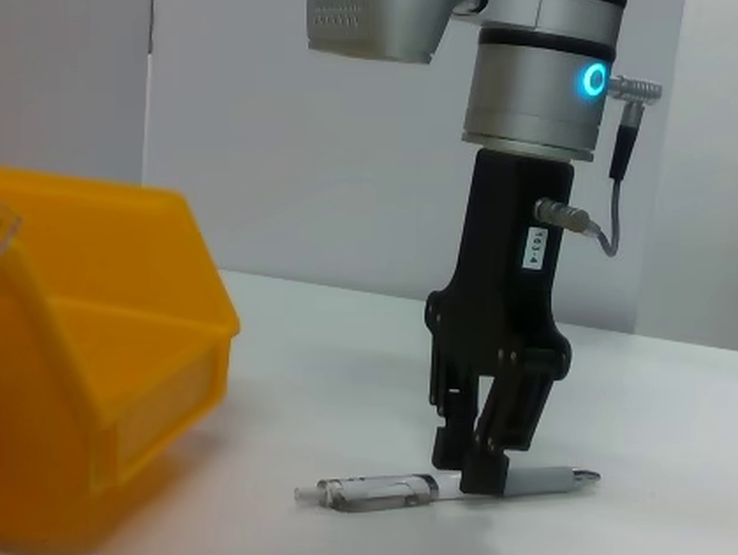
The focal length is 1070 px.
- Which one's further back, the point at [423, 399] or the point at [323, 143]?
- I think the point at [323, 143].
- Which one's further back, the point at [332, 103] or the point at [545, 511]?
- I think the point at [332, 103].
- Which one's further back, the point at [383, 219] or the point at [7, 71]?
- I think the point at [383, 219].
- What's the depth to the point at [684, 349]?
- 30.0 inches from the camera.
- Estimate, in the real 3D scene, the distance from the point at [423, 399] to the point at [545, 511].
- Best guess: 5.5 inches.
